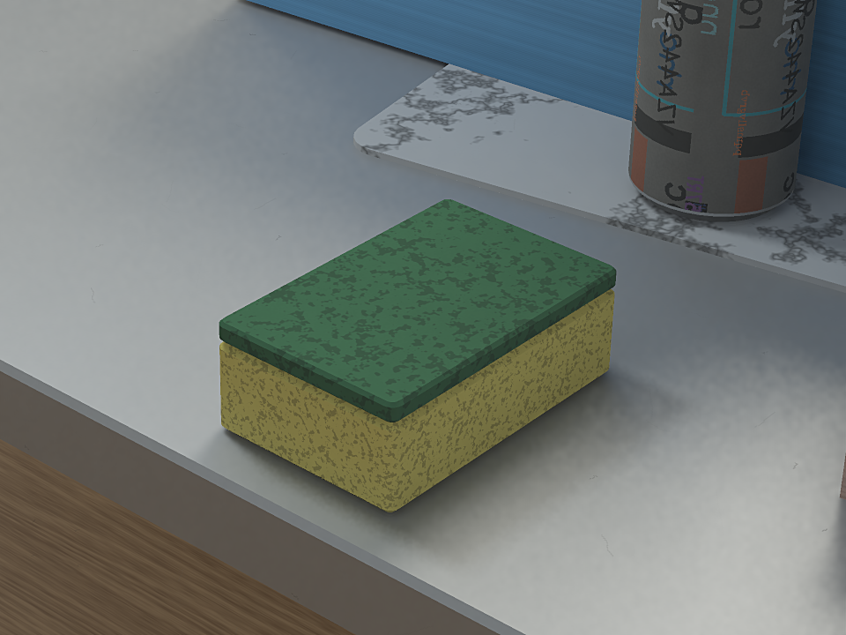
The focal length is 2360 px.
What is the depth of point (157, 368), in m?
0.66
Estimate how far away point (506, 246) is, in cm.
65.4
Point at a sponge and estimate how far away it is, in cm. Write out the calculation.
Pixel: (415, 351)
Endpoints: (255, 443), (596, 259)
Size in pixels = sqrt((596 - 255)^2 + (443 - 259)^2) = 387 px
Real size ≈ 10.7 cm
Distance from the camera = focal length * real size / size in pixels = 2360 * 10.7 / 387 = 65.3 cm
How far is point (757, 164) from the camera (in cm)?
72.5
